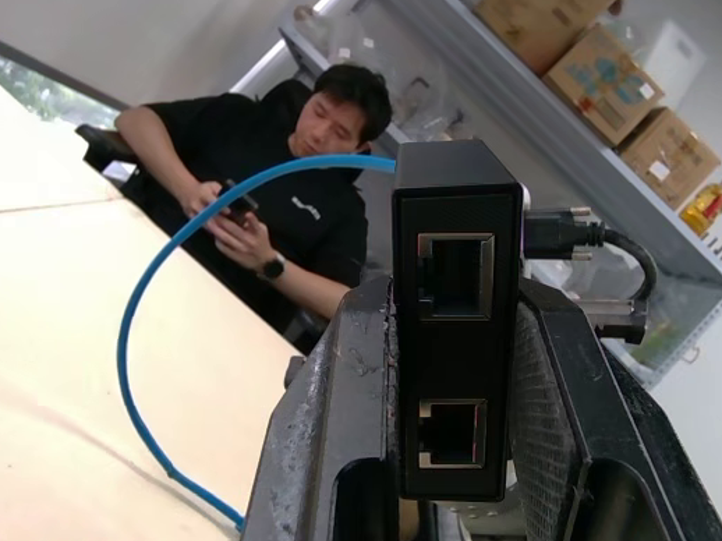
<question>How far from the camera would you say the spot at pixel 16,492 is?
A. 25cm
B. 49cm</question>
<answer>A</answer>
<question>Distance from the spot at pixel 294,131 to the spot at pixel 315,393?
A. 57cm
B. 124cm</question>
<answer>B</answer>
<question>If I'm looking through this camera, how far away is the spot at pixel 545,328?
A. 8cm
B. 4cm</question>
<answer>A</answer>
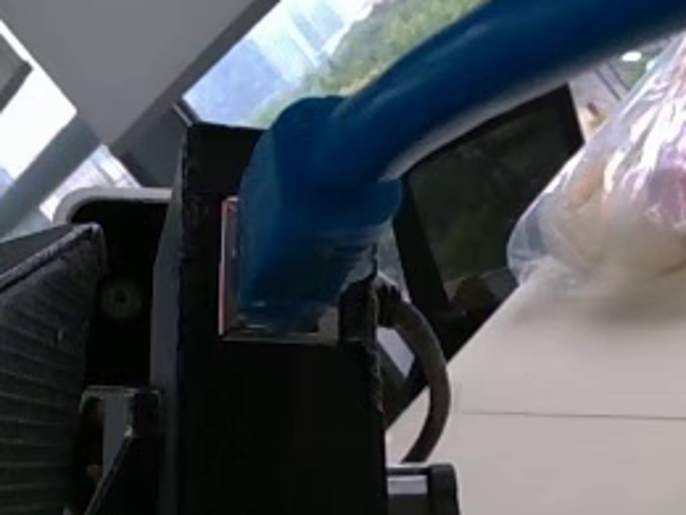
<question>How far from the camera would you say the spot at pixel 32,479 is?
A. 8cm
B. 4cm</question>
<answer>A</answer>
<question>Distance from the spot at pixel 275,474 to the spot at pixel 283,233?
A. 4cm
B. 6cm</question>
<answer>A</answer>
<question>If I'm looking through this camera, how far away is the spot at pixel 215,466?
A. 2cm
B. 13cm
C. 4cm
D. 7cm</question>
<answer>B</answer>
